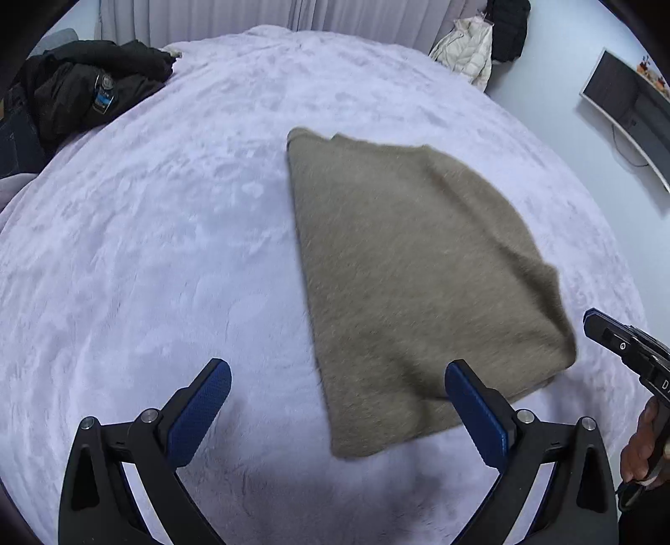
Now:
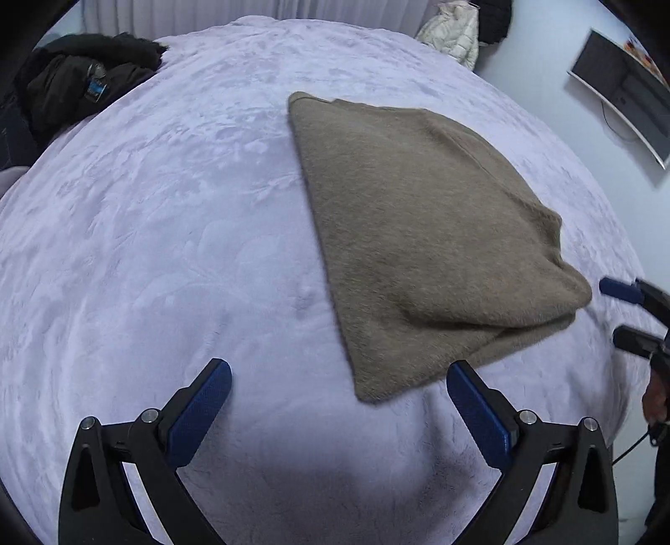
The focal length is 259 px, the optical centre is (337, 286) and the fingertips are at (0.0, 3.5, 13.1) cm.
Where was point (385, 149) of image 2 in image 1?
[379, 204]
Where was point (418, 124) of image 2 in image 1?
[419, 165]
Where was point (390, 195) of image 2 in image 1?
[379, 260]
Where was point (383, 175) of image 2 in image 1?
[374, 236]
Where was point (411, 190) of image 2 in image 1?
[402, 253]
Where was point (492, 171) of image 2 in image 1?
[490, 223]
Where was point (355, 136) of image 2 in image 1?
[350, 186]
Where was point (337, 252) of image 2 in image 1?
[323, 324]
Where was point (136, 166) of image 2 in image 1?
[137, 199]
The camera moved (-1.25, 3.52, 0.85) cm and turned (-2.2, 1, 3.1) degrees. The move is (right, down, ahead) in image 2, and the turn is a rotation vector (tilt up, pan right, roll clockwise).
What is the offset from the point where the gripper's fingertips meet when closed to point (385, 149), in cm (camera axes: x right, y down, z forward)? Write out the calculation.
Match in image 1: (379, 204)
Lens distortion: too large to triangulate
Depth ~ 17.0 cm
Right of the camera ~ 3.6 cm
Down from the camera ~ -10.1 cm
Offset = (right, down, depth) - fingertips = (3.6, -10.1, 17.0) - (0.0, 3.5, 13.1) = (3.6, -13.6, 3.9) cm
Between the fingers? no
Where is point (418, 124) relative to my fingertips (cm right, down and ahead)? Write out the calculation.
Match in image 1: (419, 165)
Lens distortion: too large to triangulate
Depth ~ 22.9 cm
Right of the camera ~ 8.7 cm
Down from the camera ~ -17.4 cm
Offset = (right, down, depth) - fingertips = (8.7, -17.4, 22.9) - (0.0, 3.5, 13.1) = (8.7, -20.9, 9.8) cm
Between the fingers? no
